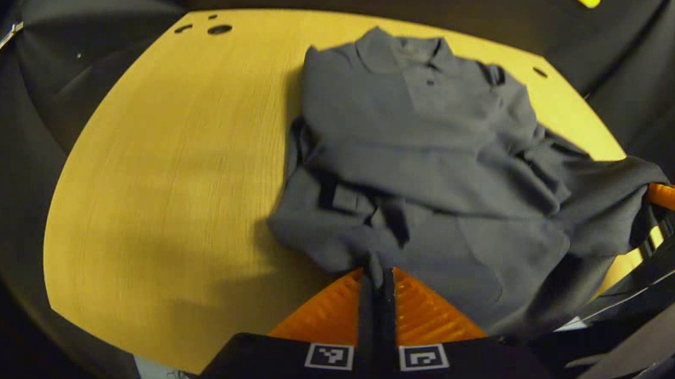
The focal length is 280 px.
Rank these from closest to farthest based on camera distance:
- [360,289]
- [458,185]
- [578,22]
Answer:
[360,289] < [458,185] < [578,22]

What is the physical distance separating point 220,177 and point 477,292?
268 millimetres

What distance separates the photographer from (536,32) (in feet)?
1.41

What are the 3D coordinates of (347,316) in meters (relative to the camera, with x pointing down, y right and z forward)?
(0.059, 0.002, 0.101)

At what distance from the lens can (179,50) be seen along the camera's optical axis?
391 mm

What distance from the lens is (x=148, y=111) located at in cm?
30.5

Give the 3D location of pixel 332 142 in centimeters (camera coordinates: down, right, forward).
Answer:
(-5.0, -0.5, 25.5)

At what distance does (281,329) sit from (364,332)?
0.101 feet

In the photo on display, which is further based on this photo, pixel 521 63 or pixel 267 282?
pixel 521 63

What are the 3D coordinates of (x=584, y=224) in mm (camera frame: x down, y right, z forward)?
(60, 281, 220)

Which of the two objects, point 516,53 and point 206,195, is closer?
point 206,195

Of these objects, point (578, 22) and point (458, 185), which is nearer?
point (458, 185)

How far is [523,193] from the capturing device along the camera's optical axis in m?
0.26

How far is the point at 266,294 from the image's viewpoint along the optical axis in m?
0.21

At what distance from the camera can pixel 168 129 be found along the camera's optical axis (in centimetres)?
29.1

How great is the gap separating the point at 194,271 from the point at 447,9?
698 millimetres

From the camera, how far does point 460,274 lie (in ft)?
0.66

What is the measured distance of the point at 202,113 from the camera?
1.015ft

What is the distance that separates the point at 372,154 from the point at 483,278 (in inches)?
6.41

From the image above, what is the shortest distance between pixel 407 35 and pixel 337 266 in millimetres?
551

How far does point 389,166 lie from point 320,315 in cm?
17.5

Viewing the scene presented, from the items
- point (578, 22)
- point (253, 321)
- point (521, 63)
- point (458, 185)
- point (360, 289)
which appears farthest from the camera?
point (521, 63)

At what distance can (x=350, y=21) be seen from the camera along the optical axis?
0.49 meters
